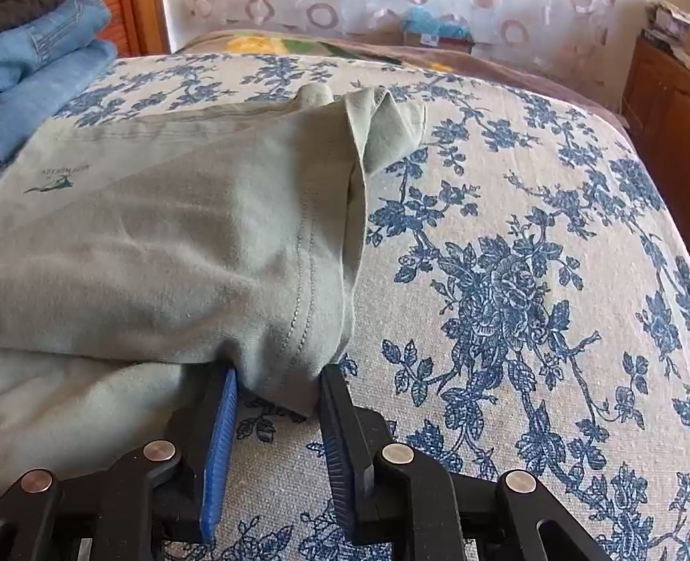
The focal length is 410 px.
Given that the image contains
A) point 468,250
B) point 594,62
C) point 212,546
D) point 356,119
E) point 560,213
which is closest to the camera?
point 212,546

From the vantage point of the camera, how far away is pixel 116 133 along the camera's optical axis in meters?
0.234

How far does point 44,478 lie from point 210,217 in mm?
99

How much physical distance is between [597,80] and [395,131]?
206.9 centimetres

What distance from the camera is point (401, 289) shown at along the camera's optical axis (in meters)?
0.160

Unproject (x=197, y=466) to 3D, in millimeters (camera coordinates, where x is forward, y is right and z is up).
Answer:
(70, -27, -37)

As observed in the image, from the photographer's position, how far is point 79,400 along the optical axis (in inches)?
3.52

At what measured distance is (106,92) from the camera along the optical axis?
29.6 cm

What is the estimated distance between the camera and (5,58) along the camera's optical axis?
21.5cm

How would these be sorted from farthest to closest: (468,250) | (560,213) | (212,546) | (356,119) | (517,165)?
(517,165), (560,213), (468,250), (356,119), (212,546)

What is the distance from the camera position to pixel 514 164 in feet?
0.757

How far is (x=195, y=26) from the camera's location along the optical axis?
182.4cm

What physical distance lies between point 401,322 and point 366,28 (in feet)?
6.511

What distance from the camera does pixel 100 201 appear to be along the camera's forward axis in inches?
5.38

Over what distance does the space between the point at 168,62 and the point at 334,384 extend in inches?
14.71

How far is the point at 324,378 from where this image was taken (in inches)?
4.40

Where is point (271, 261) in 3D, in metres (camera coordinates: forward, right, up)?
(0.129, -0.023, 0.006)

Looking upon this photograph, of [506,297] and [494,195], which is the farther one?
[494,195]

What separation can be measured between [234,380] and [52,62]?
1.251 feet

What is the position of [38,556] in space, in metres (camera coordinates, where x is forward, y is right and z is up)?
(0.040, -0.046, -0.045)

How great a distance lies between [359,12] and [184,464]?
6.762ft

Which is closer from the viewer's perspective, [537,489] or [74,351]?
[537,489]

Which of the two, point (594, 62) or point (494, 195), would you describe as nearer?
point (494, 195)
